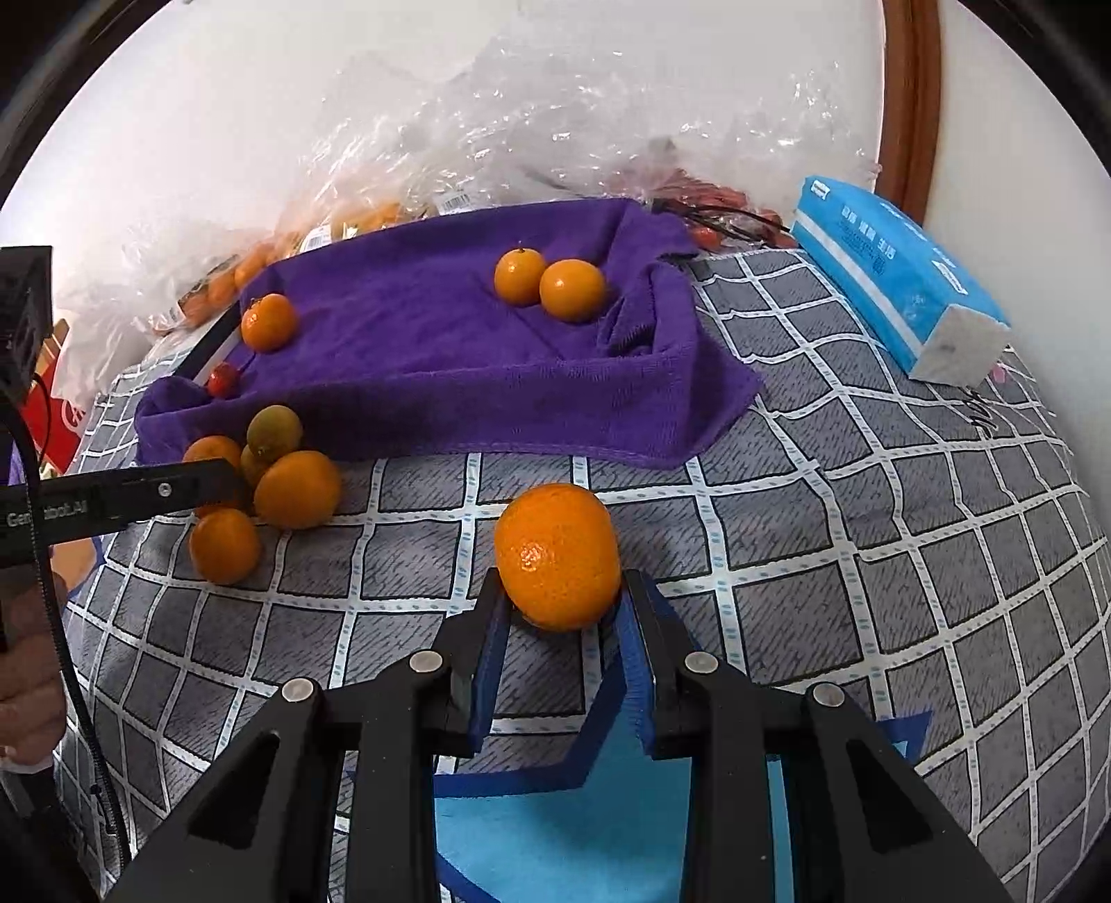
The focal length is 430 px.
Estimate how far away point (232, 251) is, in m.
0.320
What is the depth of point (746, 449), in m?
0.154
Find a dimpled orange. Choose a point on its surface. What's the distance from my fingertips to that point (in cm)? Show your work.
Where the fingertips would meet: pixel (567, 591), depth ≈ 12.9 cm
Dimpled orange: pixel (557, 556), depth ≈ 9.7 cm
Ahead = object depth − fingertip depth = 9.7 − 12.9 = -3.2 cm
Right of the fingertips ≈ -0.2 cm
Down from the fingertips ≈ -1.7 cm
Straight-line distance = √(ahead² + right² + down²) = √((-3.2)² + (-0.2)² + (-1.7)²) = 3.6 cm
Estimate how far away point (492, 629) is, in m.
0.087
